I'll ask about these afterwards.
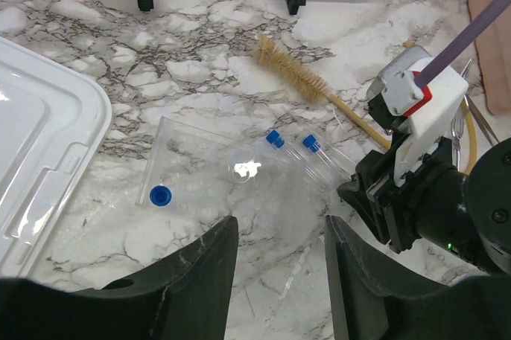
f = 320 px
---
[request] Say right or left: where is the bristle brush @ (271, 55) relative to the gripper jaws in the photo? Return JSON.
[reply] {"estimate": "left"}
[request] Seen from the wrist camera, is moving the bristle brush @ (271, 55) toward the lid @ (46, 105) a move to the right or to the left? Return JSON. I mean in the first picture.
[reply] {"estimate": "left"}
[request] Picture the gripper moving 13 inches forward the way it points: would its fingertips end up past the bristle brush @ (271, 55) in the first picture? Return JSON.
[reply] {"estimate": true}
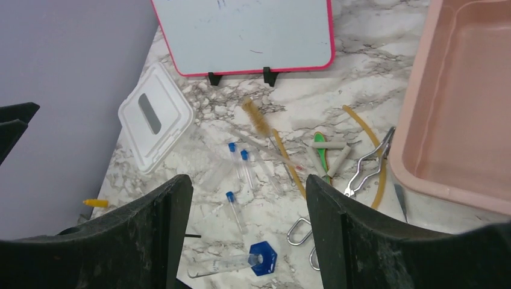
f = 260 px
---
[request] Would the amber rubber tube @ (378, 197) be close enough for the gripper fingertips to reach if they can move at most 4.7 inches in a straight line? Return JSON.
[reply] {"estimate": false}
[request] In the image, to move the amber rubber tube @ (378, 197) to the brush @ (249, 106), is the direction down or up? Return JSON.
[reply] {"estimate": "up"}
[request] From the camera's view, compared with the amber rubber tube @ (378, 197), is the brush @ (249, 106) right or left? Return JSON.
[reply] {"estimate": "left"}
